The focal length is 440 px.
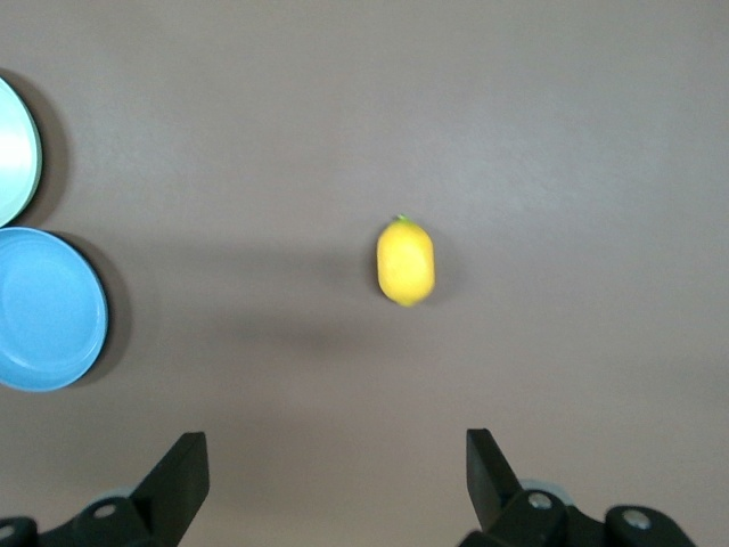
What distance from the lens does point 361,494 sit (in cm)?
53.5

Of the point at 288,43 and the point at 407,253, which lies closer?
the point at 407,253

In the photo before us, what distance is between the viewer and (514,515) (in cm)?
9.9

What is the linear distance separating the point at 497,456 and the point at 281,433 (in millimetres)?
453

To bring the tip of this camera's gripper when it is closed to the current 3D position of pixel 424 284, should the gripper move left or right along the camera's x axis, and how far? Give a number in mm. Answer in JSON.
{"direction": "right", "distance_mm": 67}

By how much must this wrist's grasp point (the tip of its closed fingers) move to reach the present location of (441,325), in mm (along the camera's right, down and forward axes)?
(94, -4, 331)

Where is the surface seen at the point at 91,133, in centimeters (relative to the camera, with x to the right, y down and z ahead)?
(-32.0, -16.4, 50.8)

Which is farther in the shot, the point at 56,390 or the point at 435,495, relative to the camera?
the point at 56,390

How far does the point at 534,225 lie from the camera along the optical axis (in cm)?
46.8

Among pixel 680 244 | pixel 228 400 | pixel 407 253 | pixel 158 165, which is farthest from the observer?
pixel 228 400

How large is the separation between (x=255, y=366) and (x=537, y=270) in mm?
340

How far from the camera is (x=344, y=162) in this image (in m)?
0.481

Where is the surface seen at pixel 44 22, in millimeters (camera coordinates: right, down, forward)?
(-365, -286, 495)

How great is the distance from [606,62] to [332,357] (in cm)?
42.5

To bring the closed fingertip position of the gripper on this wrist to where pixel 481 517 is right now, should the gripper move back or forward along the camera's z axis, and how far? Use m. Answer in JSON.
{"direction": "back", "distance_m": 0.033}

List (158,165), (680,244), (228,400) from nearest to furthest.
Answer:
1. (680,244)
2. (158,165)
3. (228,400)

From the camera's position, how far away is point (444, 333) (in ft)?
1.625

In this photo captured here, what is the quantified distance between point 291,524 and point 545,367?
367 millimetres

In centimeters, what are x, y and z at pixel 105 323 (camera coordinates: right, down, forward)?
(-31.3, 5.7, 52.3)

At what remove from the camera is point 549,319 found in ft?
1.576

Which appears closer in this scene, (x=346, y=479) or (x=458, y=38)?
(x=458, y=38)

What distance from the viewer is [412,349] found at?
19.76 inches

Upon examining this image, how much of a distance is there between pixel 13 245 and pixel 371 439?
0.488 meters

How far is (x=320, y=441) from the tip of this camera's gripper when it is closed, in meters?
0.395

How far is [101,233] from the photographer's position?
20.59 inches

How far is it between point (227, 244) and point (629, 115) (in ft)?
1.477

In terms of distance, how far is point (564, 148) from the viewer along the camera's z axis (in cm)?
45.4
